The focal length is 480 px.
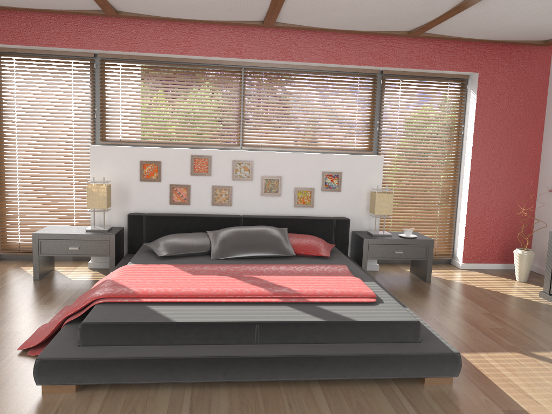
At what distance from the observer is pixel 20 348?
9.15ft

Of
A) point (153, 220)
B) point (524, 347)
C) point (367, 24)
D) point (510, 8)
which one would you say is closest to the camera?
point (524, 347)

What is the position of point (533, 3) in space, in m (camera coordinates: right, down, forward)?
(1.88, -1.48, 3.49)

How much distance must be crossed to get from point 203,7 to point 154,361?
108 inches

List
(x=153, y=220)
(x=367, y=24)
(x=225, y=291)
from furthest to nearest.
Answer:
(x=153, y=220)
(x=367, y=24)
(x=225, y=291)

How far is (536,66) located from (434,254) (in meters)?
2.27

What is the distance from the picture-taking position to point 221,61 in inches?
191

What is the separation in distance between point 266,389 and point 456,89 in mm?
4096

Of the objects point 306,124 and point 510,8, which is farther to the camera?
point 306,124

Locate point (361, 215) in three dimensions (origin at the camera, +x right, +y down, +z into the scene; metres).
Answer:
(0.89, 0.09, 4.95)

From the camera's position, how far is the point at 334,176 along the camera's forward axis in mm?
4860

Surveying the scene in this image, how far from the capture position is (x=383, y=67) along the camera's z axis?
4.91m

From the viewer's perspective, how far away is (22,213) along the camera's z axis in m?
4.82

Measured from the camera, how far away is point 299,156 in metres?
4.80

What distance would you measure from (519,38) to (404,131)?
1371mm

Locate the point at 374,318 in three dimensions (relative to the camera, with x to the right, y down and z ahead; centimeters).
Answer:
(56, 63, 270)

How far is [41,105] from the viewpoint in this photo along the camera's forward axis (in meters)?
4.71

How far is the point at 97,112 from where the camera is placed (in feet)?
15.8

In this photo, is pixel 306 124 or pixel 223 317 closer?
pixel 223 317

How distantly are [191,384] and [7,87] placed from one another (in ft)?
12.2

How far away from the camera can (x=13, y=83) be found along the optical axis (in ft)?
15.5

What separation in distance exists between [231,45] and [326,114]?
3.95ft

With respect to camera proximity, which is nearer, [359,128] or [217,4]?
[217,4]
